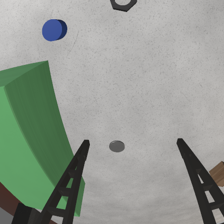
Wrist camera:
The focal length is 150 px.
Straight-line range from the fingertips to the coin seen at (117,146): 2.4 centimeters.
